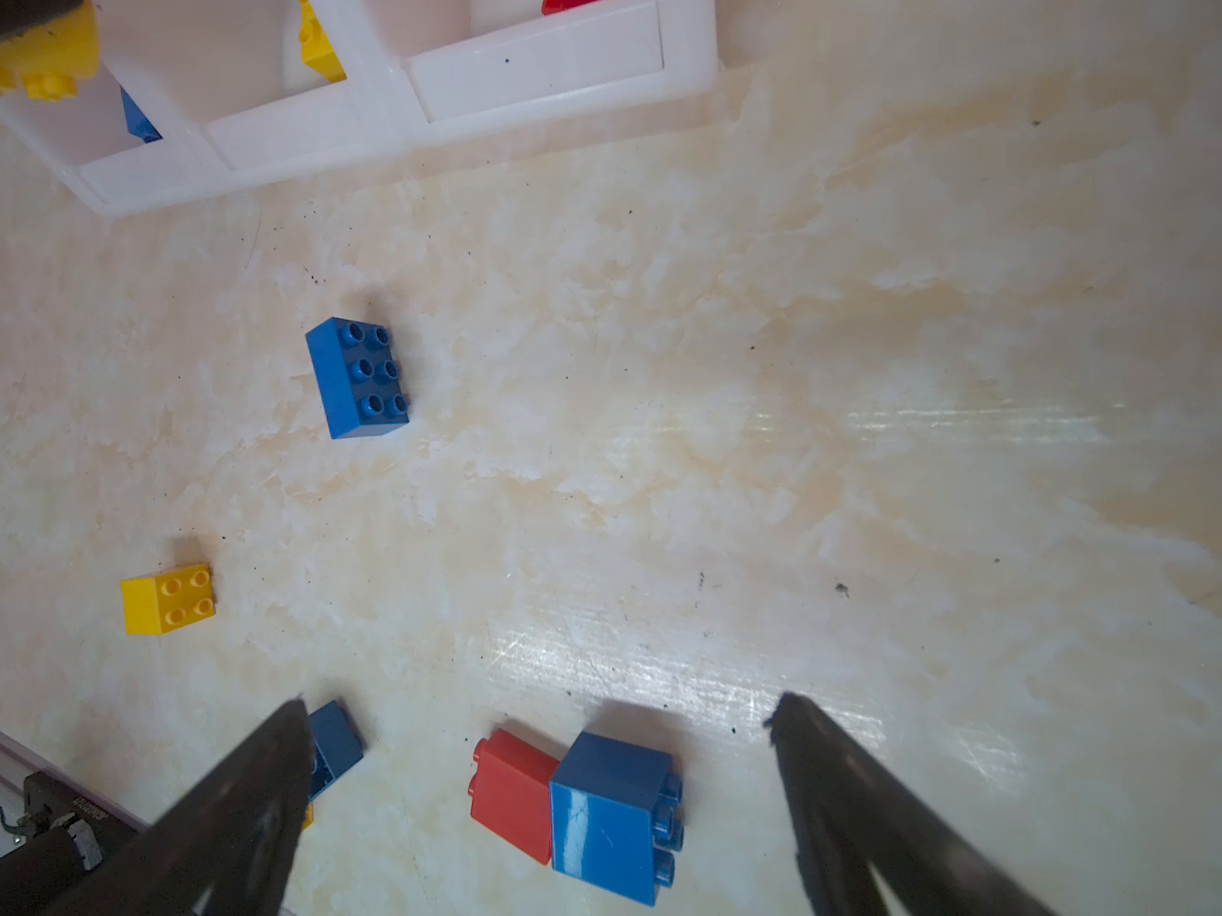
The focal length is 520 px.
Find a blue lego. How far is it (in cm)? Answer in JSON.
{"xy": [358, 373], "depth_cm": 22.9}
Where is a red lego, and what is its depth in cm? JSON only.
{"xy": [512, 778], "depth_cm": 21.7}
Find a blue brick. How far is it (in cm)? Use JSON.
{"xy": [337, 747], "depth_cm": 26.4}
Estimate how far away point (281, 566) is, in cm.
30.0
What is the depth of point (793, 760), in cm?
8.8
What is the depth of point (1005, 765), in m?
0.156
